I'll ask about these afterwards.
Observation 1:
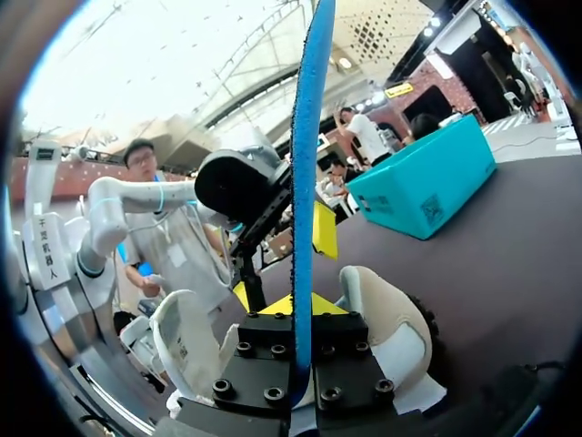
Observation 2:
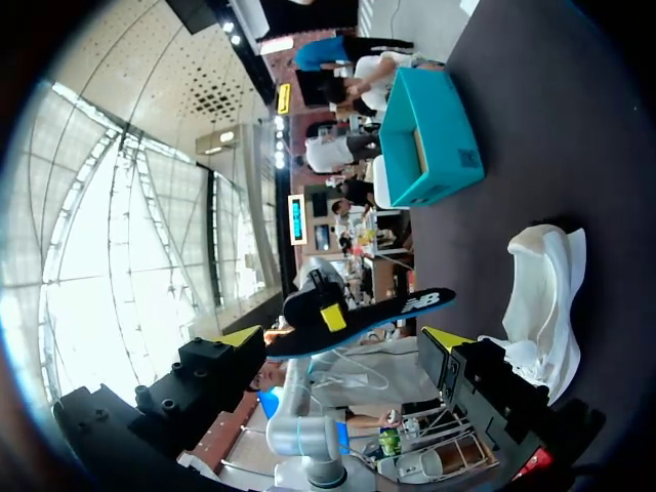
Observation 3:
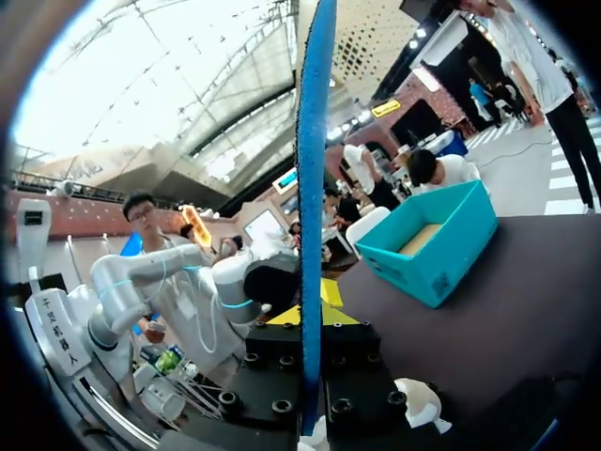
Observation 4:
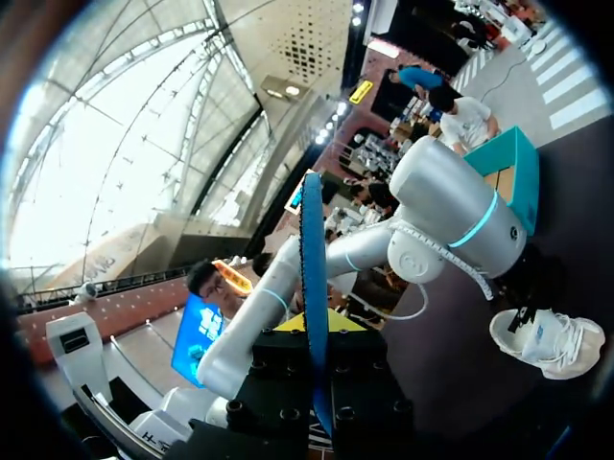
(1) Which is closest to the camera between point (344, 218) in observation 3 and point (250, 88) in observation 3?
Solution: point (344, 218) in observation 3
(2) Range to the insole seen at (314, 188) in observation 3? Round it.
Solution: 5 centimeters
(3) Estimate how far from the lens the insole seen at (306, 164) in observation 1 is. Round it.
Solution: 5 centimeters
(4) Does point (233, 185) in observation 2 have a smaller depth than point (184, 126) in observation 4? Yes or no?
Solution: no
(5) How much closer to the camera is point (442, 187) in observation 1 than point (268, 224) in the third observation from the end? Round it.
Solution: 683 centimeters
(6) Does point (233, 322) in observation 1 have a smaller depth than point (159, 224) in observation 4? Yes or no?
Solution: yes
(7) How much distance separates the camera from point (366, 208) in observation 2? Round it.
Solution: 304 centimeters
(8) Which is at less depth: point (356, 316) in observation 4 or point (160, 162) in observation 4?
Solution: point (356, 316) in observation 4
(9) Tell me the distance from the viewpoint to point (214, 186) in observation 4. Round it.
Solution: 519 centimeters
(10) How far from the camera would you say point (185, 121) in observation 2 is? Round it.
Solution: 406 centimeters
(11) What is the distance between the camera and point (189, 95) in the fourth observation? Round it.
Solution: 284 centimeters
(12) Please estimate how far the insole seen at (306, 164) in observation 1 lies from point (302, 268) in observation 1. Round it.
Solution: 3 centimeters
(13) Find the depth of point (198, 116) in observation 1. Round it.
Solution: 433 centimeters
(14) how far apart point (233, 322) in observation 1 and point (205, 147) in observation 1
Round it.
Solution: 633 centimeters
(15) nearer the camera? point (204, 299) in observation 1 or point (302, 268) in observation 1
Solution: point (302, 268) in observation 1
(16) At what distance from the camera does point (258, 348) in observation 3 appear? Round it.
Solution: 7 centimeters
